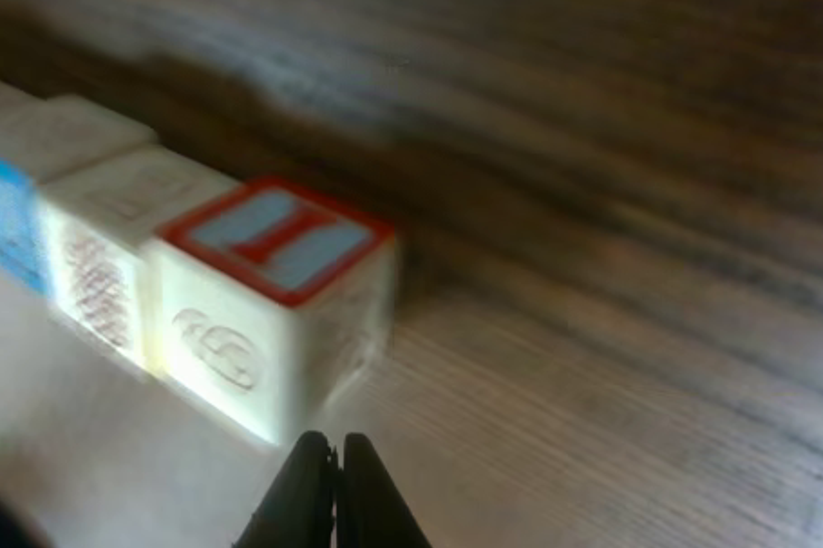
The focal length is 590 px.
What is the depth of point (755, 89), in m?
0.064
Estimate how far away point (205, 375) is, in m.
0.097
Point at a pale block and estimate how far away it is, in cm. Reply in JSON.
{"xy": [274, 259], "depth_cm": 9.0}
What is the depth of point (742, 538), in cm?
8.6
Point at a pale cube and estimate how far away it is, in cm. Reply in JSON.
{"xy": [40, 140], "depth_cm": 12.1}
